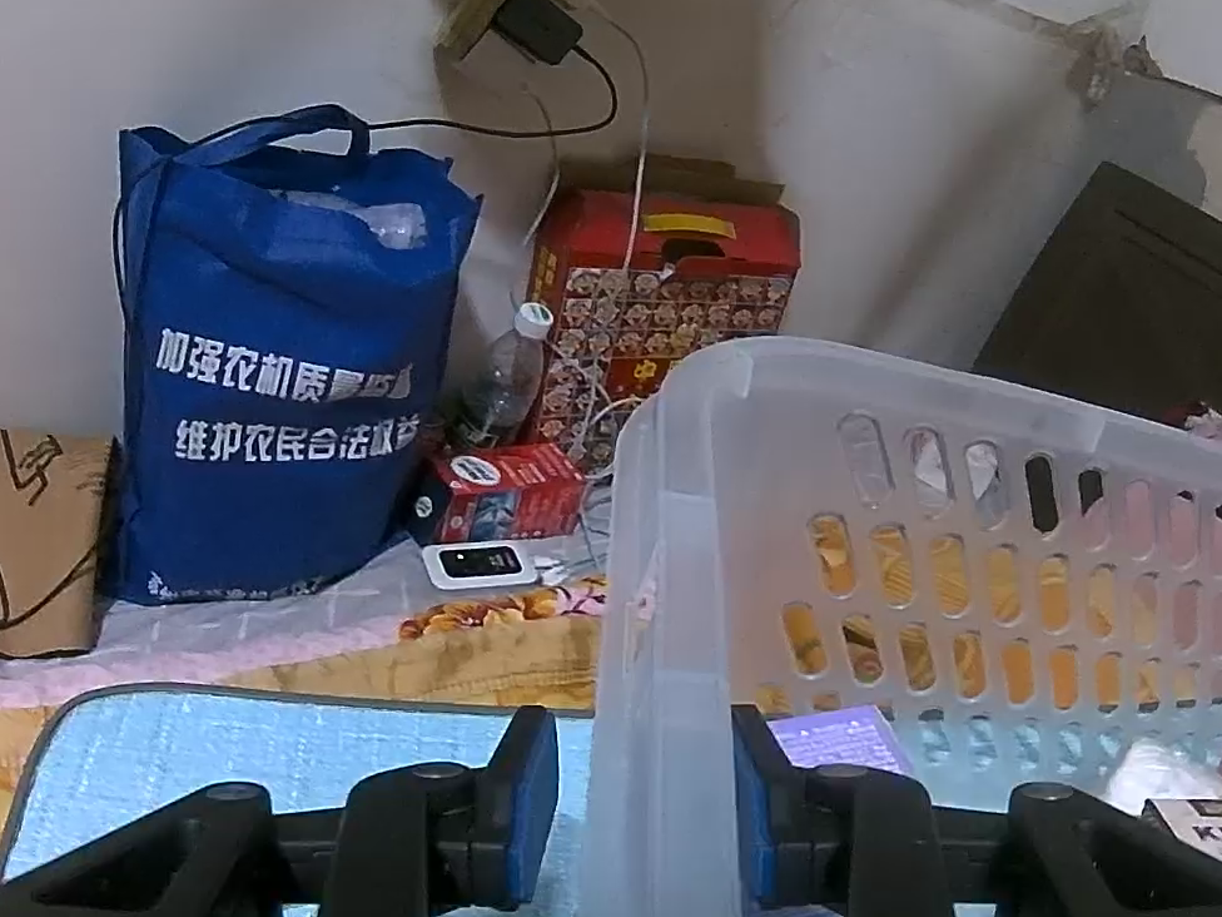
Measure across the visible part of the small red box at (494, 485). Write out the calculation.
Real span ≈ 8.2 cm
Endpoints: (492, 448), (499, 538)
Apparent span = √((499 − 492)² + (538 − 448)²) = 90 px
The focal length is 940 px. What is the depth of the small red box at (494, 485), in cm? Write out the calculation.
Depth = focal length × real span / apparent span = 940 × 8.2 / 90 = 85.6 cm
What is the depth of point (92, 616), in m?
0.613
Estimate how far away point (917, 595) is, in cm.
21.1
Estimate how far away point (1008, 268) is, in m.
1.124
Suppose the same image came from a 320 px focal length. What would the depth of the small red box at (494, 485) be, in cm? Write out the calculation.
Depth = focal length × real span / apparent span = 320 × 8.2 / 90 = 29.2 cm
